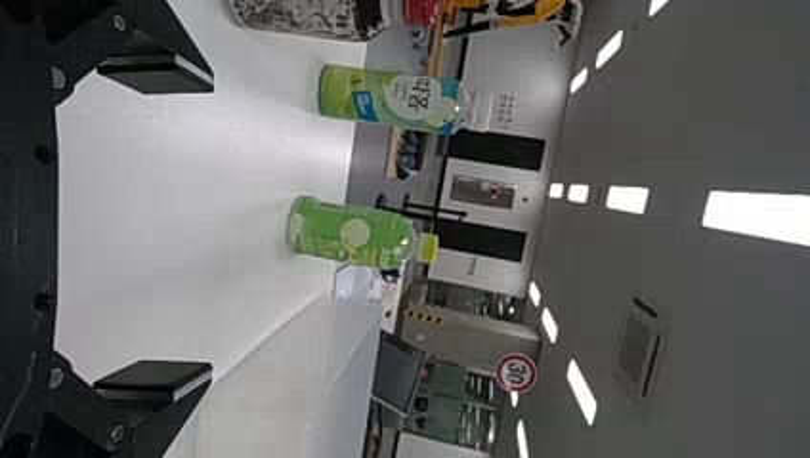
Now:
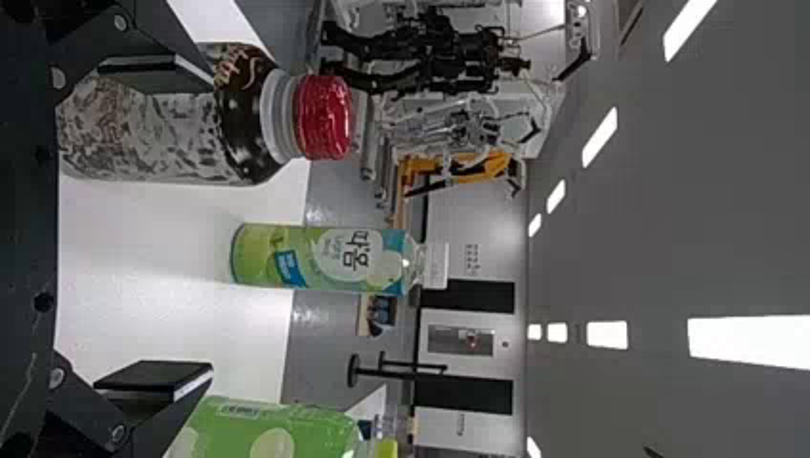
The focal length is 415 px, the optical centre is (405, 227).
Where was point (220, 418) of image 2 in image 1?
[317, 210]
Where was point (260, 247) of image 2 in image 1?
[342, 85]
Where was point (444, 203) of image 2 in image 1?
[484, 47]
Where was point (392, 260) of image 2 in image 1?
[447, 105]
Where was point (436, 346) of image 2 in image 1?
[458, 194]
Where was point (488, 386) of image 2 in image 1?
[502, 235]
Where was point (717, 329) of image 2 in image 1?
[738, 202]
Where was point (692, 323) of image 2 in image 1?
[714, 195]
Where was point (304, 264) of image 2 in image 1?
[377, 103]
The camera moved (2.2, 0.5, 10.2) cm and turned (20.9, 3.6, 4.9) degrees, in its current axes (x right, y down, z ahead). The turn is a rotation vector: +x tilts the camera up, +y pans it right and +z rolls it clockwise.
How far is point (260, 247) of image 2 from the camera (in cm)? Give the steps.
Match in image 1: (342, 85)
Lens distortion: small
With the camera's turn undone = (342, 85) rotated by (-20.9, -3.6, -4.9) degrees = (314, 247)
Shift in x = 314 - 260 = 54 px
Pixels from centre = 314 - 405 = -91 px
Depth = (focal length * move right - pixels from centre * move ahead) / shift = (415 * 2.2 - (-91) * 10.2) / 54 = (913 - (-928.2)) / 54 = 1841.2 / 54 = 34.1 cm
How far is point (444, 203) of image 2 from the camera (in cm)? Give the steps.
Match in image 1: (484, 47)
Lens distortion: small
With the camera's turn undone = (484, 47) rotated by (-20.9, -3.6, -4.9) degrees = (444, 205)
Shift in y = 205 - 203 = 2 px, too small to triangulate
Depth ~ 976.7 cm
